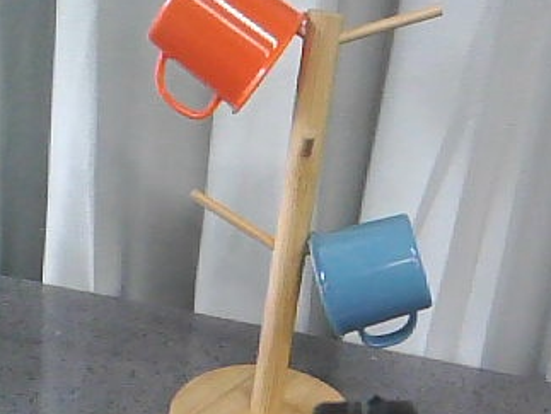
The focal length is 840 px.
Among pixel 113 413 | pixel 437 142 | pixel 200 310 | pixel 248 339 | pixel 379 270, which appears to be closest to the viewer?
pixel 379 270

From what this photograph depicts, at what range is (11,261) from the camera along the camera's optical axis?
0.798m

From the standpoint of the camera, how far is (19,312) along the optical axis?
70.6 centimetres

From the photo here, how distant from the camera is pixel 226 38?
48.3cm

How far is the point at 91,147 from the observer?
706mm

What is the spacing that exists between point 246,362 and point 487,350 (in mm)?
213

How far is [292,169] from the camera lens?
52.9cm

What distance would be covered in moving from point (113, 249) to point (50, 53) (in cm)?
17.2

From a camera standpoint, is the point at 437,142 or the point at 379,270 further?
the point at 437,142

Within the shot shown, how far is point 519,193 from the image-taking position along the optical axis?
2.179ft

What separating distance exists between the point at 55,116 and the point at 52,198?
75mm

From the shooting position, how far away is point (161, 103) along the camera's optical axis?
72.6 centimetres

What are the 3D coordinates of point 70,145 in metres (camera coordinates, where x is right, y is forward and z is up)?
(-0.166, 0.718, 0.049)

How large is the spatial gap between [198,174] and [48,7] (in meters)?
0.178

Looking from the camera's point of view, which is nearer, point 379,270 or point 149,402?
point 379,270

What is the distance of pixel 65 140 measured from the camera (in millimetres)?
719

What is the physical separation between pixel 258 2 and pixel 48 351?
324 millimetres

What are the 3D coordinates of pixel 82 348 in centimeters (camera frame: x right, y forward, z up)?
(-14.8, 66.6, -11.0)

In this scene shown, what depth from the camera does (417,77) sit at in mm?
645

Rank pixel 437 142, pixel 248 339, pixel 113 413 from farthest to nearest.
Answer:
pixel 248 339 > pixel 437 142 > pixel 113 413

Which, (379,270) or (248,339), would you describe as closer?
(379,270)

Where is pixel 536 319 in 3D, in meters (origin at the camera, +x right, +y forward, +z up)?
(0.229, 0.717, -0.099)

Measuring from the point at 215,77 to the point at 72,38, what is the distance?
22.5 centimetres
